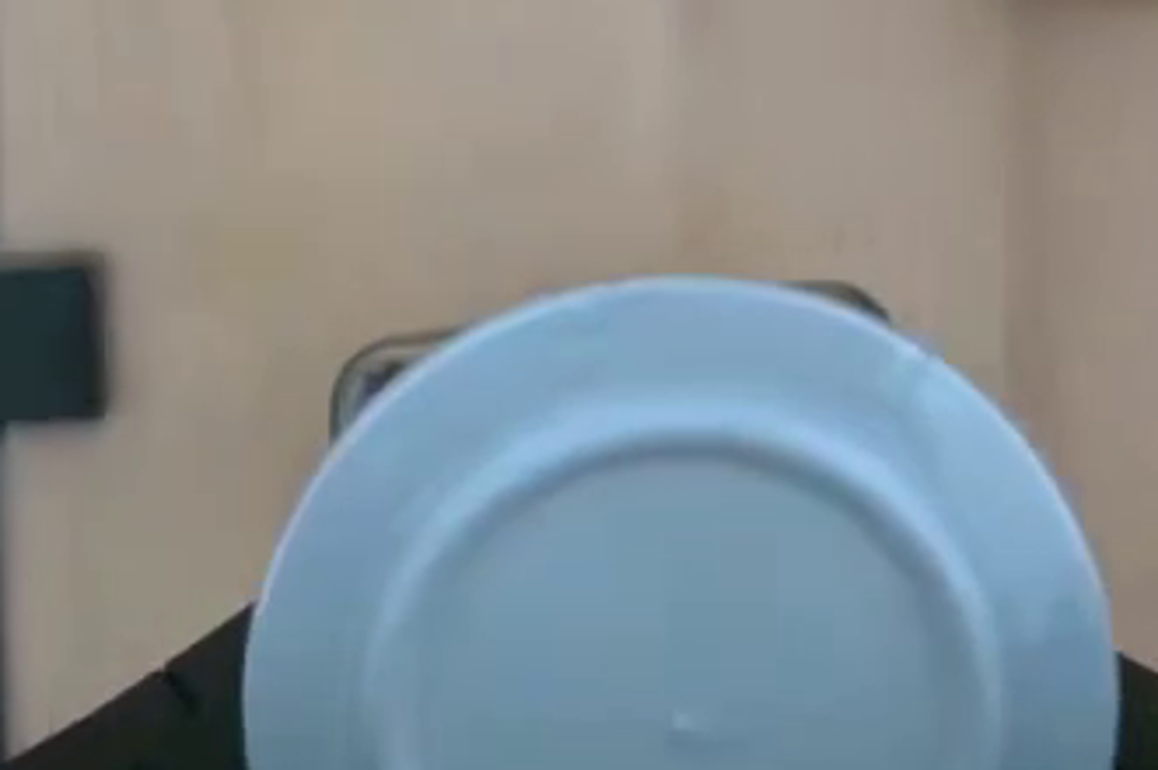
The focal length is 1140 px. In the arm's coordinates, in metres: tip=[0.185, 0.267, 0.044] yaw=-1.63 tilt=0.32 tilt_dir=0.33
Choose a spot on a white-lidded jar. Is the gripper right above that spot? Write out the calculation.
White-lidded jar: at (680, 638)
Going straight down, the gripper lands at: (655, 577)
Gap right in the image ≈ 0.003 m
Gap up in the image ≈ 0.008 m, ignoring height (the point only appears below the landing spot because of the viewpoint)
Image right, in the arm's axes = (cos(yaw), sin(yaw)) = (cos(-1.63), sin(-1.63)) = (-0.059, -0.998)
Image up, in the arm's axes = (-sin(yaw), cos(yaw)) = (0.998, -0.059)
Move = gap right × image right + gap up × image up = 0.003 × (-0.059, -0.998) + 0.008 × (0.998, -0.059) = (0.008, -0.003) m
Goal = tip + move = (0.185, 0.267) + (0.008, -0.003) = (0.193, 0.264) m
Distance to move = √(0.008² + (-0.003)²) = 0.009 m
Lined up (within 0.02 m)? 0.009 < 0.02, so yes
